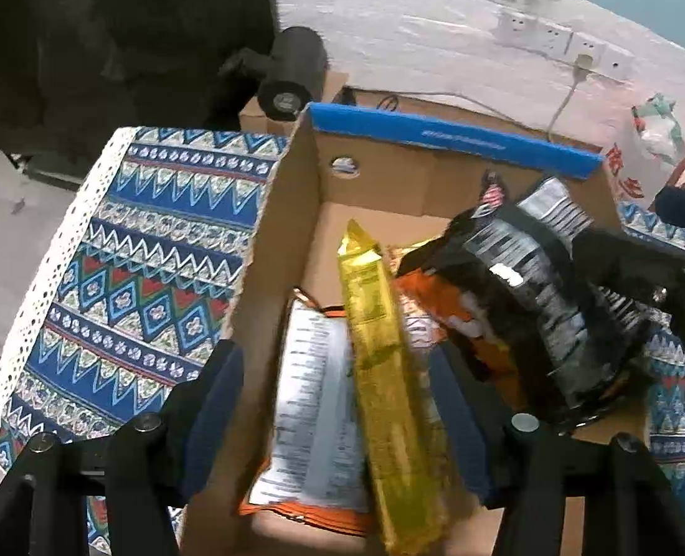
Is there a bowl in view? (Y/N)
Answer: N
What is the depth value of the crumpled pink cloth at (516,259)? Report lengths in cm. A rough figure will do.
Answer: Not found
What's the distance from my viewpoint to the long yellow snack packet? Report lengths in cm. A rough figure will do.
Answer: About 21 cm
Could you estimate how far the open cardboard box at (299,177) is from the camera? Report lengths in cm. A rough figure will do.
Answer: About 26 cm
